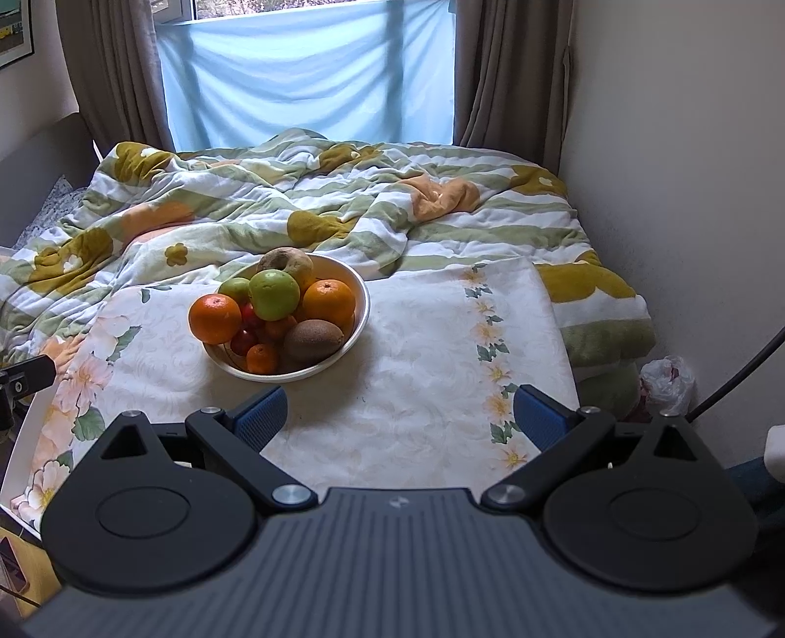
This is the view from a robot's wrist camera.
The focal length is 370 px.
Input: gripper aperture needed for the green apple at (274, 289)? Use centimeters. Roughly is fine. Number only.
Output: 5
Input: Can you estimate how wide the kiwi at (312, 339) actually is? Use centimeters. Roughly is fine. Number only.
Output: 6
